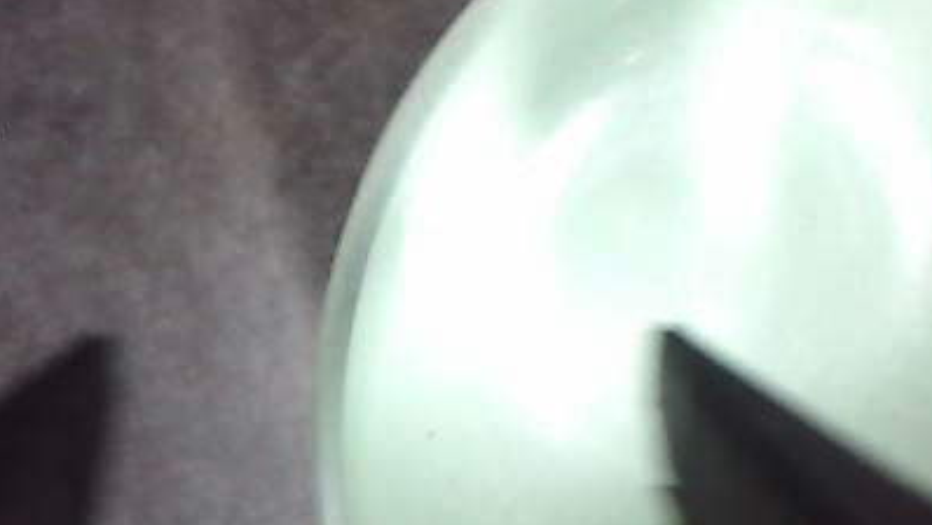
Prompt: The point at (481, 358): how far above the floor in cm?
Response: 1.6 cm.

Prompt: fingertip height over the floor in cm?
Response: 4.1 cm.

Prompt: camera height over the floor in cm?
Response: 15.9 cm.

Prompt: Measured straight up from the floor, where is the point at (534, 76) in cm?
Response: 1.6 cm.

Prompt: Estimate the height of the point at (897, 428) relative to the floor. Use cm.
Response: 1.5 cm.

